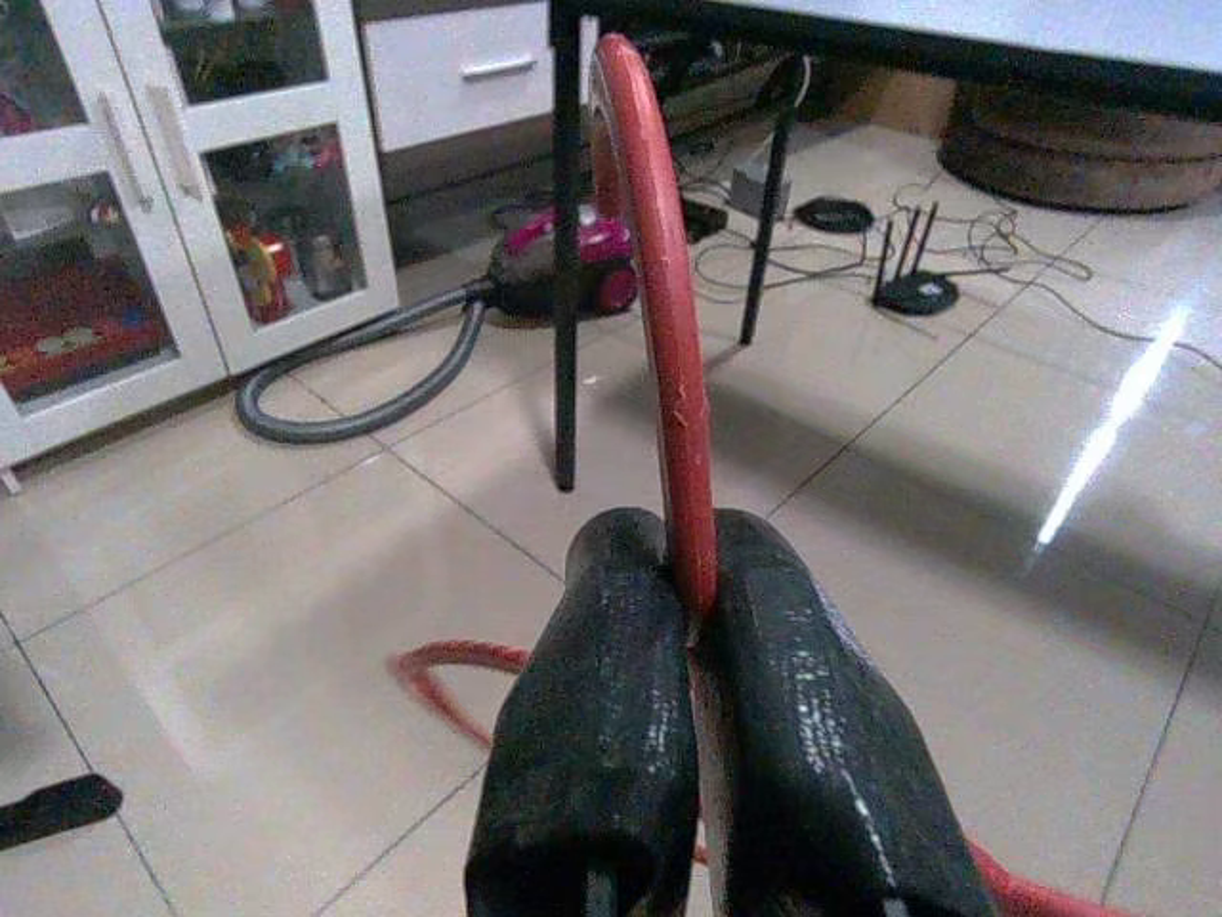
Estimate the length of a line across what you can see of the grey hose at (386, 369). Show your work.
Actual span ≈ 41.5 cm
Edges: (248, 429), (479, 330)
Span in pixels = √((479 − 248)² + (429 − 330)²) = 251 px
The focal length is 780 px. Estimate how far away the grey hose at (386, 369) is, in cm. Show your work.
Distance from the camera = focal length × actual span / span in pixels = 780 × 41.5 / 251 = 129.0 cm
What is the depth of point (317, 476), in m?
1.15
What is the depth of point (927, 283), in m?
1.59
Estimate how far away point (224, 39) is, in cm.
107.9
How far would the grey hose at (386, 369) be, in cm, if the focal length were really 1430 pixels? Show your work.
Distance from the camera = focal length × actual span / span in pixels = 1430 × 41.5 / 251 = 236.4 cm
